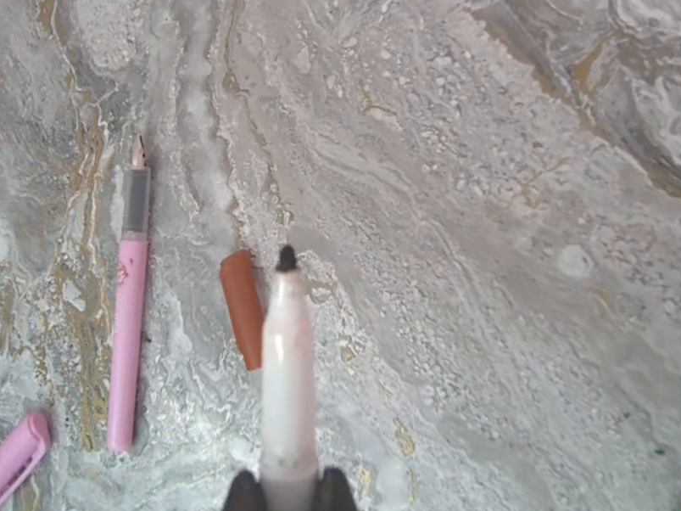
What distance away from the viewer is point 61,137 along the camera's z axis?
0.262 m

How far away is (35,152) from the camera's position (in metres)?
0.266

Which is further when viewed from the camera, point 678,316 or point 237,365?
point 237,365

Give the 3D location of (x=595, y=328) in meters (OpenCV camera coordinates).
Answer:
(0.082, 0.021, 0.202)

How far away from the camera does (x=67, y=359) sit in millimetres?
254

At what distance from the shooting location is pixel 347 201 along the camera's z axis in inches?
8.85

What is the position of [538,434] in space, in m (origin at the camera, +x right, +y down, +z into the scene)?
(0.064, 0.053, 0.205)

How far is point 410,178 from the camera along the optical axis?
0.219 metres

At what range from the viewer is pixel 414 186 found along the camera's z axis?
0.219 metres

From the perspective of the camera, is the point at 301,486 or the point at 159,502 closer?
the point at 301,486

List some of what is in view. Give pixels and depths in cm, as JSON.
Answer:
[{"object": "dark brown cap", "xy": [240, 306], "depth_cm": 22.5}, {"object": "white pen", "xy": [286, 369], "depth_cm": 9.3}]

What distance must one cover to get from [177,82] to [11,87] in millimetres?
100

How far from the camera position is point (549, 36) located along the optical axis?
8.21 inches

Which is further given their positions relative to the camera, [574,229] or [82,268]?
[82,268]

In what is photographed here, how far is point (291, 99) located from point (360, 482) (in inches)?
5.50

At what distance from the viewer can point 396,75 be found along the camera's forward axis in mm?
222

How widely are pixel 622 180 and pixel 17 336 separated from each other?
0.858ft

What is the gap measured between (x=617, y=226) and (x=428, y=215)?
0.202ft
